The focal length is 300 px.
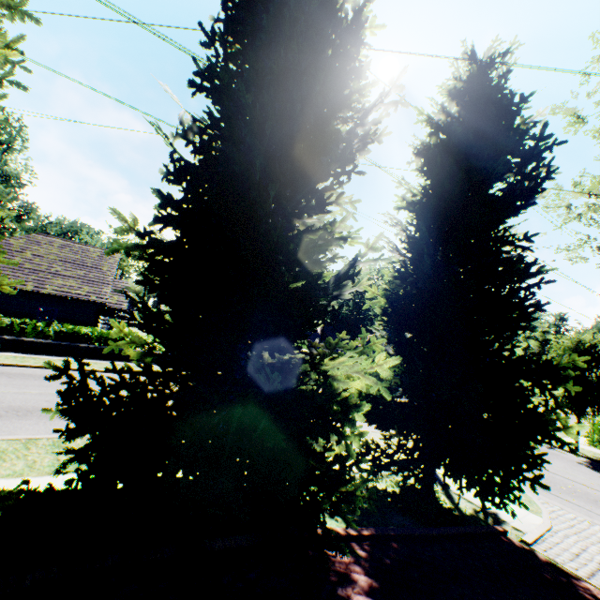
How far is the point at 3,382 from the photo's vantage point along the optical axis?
11266mm

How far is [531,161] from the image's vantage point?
22.3 ft

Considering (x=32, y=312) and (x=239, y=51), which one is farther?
(x=32, y=312)

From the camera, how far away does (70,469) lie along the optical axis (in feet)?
20.8

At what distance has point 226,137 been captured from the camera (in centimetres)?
400

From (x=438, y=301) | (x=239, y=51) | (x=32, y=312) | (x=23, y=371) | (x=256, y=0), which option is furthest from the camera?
(x=32, y=312)

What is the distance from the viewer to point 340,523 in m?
5.03

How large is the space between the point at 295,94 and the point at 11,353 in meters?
19.8

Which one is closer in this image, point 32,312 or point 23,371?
point 23,371

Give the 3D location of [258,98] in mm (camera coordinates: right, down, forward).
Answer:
(-616, -2969, 4430)

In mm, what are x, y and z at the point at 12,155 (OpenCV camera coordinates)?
(-62557, -31534, 65312)

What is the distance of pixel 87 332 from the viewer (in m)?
18.6

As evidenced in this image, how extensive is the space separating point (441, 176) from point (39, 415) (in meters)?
13.3

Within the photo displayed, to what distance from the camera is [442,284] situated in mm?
7176

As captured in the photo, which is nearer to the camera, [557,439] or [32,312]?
[557,439]

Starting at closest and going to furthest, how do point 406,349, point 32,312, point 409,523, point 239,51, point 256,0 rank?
1. point 256,0
2. point 239,51
3. point 409,523
4. point 406,349
5. point 32,312

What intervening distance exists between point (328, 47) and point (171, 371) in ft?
21.0

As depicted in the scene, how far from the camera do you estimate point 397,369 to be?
30.5ft

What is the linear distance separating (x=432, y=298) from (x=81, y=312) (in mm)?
22250

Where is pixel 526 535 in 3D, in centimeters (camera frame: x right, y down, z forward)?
(514, 536, 682)

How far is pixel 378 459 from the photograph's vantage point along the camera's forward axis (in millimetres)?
6508

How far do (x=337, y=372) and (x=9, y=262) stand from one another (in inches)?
176

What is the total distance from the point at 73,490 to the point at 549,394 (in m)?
7.47
